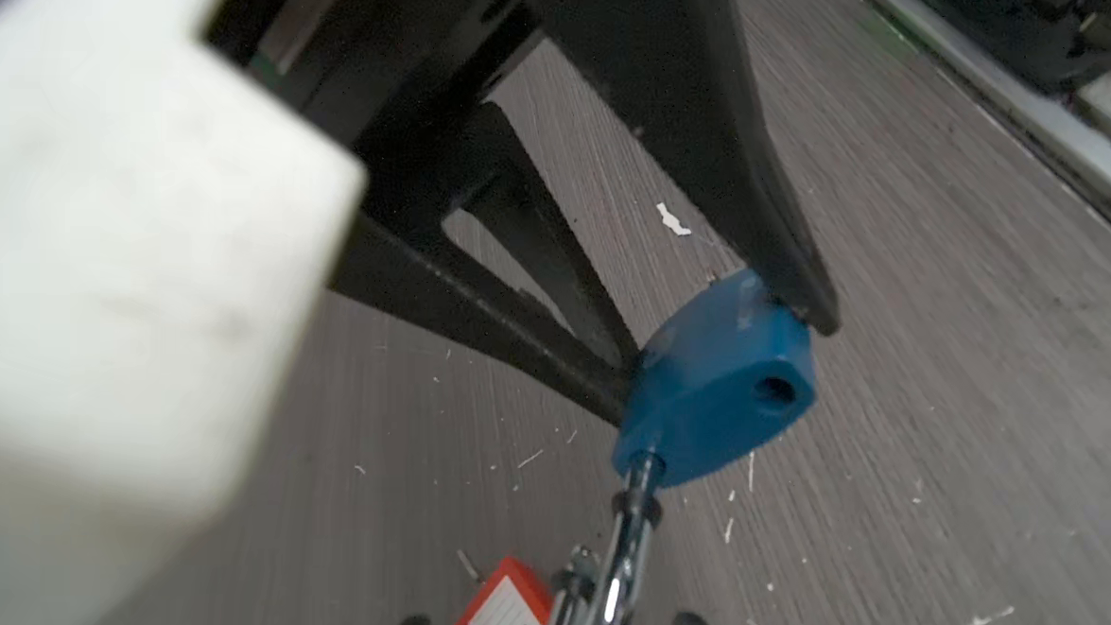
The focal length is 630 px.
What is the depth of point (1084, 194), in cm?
26.8
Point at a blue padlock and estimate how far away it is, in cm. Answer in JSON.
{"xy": [722, 389], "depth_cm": 10.2}
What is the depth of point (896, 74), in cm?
33.9
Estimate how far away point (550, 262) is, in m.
0.144
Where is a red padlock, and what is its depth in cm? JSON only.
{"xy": [508, 613], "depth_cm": 27.7}
